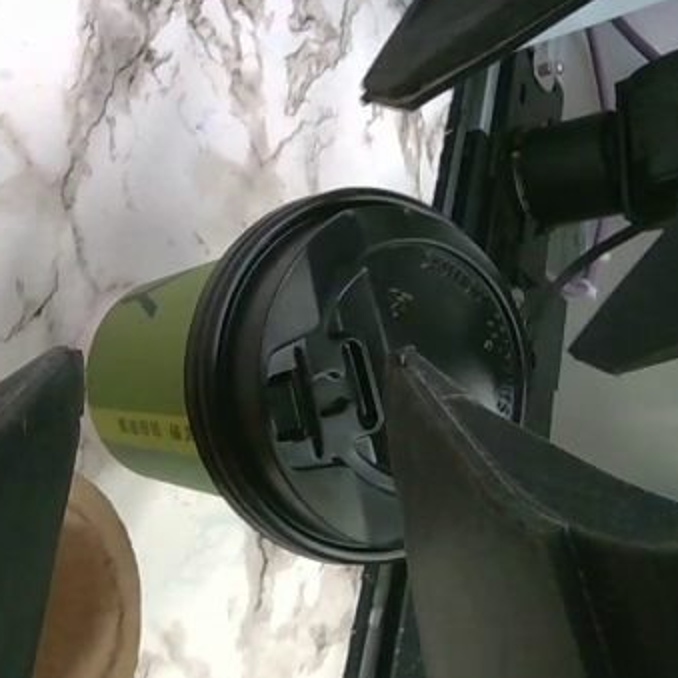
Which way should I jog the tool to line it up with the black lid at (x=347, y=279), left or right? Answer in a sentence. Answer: Relative to the gripper, the black lid at (x=347, y=279) is on the right.
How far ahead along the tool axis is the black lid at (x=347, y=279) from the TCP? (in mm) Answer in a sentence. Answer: The fingertips would draw level with the black lid at (x=347, y=279) after a forward move of 30 millimetres.
